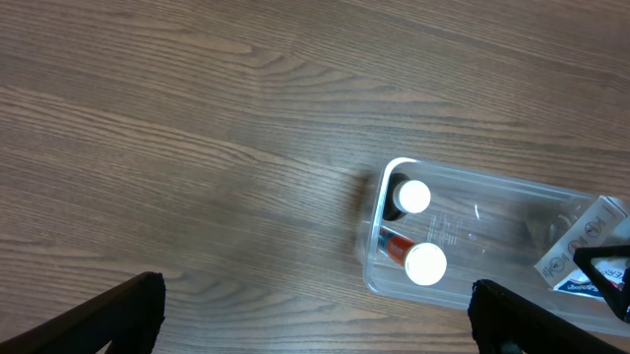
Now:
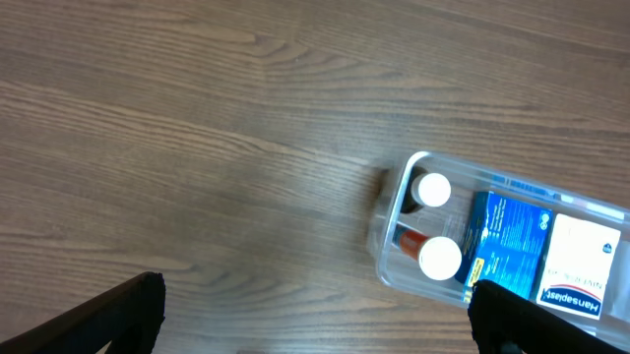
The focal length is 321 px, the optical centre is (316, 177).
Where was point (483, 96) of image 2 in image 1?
[473, 112]
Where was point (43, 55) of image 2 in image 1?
[39, 60]
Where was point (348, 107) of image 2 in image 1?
[342, 119]
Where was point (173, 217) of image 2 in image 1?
[165, 225]
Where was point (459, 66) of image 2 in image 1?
[450, 82]
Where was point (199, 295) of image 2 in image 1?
[188, 304]
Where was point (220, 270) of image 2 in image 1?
[210, 279]
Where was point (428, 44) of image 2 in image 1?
[421, 60]
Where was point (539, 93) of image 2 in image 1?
[527, 110]
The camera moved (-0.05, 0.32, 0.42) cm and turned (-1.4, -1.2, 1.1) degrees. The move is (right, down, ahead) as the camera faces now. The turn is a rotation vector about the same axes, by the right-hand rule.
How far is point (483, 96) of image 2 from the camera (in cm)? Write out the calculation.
Match in image 1: (473, 112)
Lens distortion: small
Without the rotation = (473, 112) rotated by (1.4, 1.2, -1.1) degrees = (481, 100)
Shift in y = 100 − 96 = 4 px, too small to triangulate
Estimated depth ≈ 40.8 cm
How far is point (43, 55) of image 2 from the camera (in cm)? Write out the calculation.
Match in image 1: (39, 60)
Lens distortion: small
Without the rotation = (39, 60) rotated by (1.4, 1.2, -1.1) degrees = (46, 58)
Shift in x = 46 − 43 = 3 px, too small to triangulate
Estimated depth ≈ 36.6 cm
